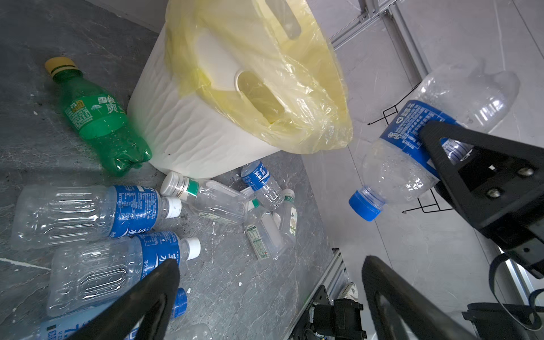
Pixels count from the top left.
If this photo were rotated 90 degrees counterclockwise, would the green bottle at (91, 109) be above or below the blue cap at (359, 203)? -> below
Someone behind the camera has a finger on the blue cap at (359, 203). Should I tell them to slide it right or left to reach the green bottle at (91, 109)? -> left
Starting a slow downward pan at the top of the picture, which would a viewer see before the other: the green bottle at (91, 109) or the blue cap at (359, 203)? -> the green bottle
